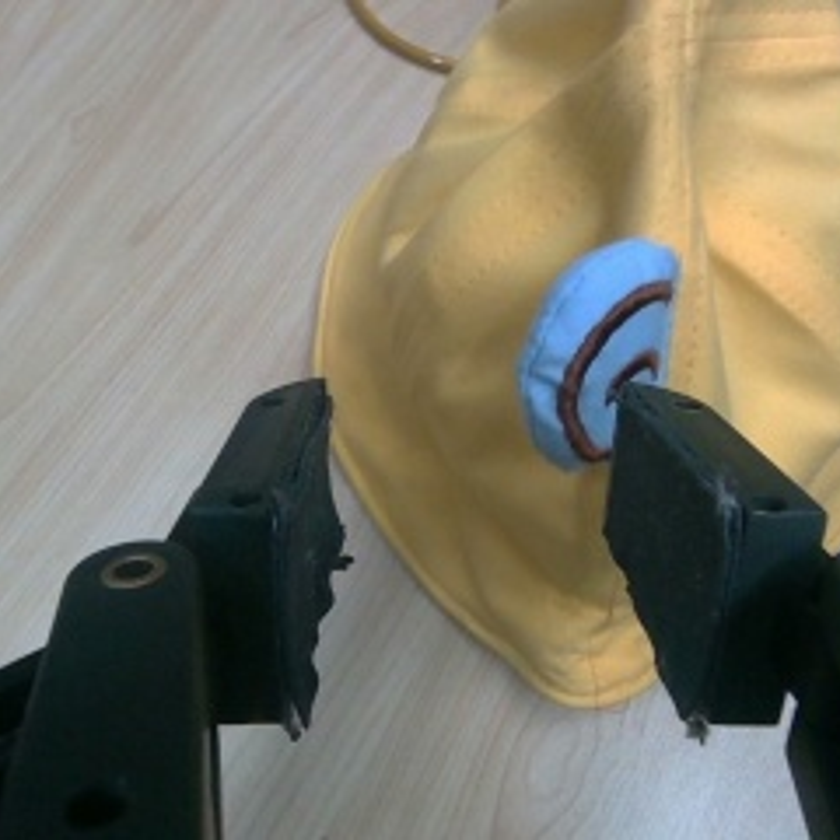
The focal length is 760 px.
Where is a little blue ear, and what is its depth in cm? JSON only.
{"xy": [600, 330], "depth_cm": 12.9}
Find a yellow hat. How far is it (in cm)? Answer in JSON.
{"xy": [488, 278], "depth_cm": 17.9}
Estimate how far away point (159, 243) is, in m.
0.31
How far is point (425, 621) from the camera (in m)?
0.24
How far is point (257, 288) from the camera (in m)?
0.29
